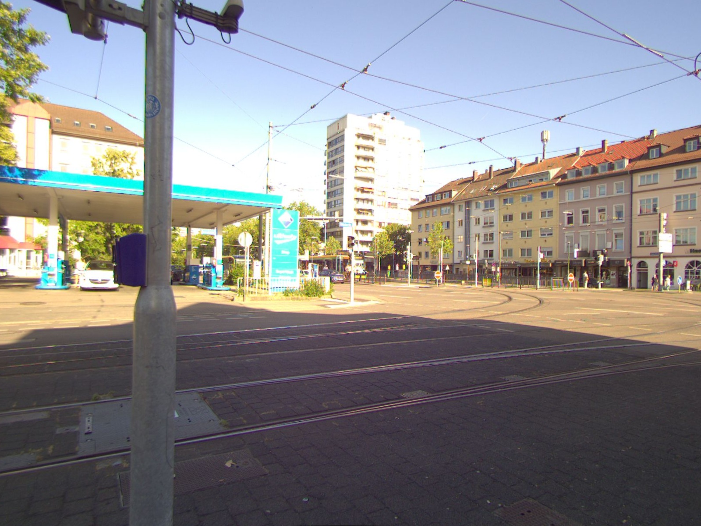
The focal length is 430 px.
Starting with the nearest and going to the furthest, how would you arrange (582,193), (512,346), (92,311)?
(512,346) < (92,311) < (582,193)

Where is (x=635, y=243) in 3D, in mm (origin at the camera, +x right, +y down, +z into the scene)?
(35757, -2303, 54889)

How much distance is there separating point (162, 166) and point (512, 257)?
73.4 metres

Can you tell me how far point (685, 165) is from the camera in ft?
166

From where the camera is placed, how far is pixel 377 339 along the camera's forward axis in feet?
26.9

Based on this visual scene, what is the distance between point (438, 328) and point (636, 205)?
2260 inches

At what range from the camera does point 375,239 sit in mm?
74089

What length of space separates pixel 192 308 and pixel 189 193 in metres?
9.22

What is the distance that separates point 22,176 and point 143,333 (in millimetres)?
14656

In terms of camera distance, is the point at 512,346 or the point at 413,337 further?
the point at 413,337

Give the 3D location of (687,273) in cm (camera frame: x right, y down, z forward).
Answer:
(3871, 116, 5027)

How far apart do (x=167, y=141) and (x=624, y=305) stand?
18.9 meters

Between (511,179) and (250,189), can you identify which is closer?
(250,189)

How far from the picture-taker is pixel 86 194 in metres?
22.0

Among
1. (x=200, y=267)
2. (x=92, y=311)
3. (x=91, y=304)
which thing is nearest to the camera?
(x=92, y=311)

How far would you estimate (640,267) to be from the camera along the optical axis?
56521 mm

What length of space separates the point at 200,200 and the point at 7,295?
32.5ft

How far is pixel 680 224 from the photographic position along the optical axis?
50.8 metres

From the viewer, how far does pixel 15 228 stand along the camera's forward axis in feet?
154

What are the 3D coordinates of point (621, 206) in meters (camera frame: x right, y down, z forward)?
(34.96, -6.99, 56.41)

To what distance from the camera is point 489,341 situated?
819cm

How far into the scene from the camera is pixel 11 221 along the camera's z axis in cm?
4686
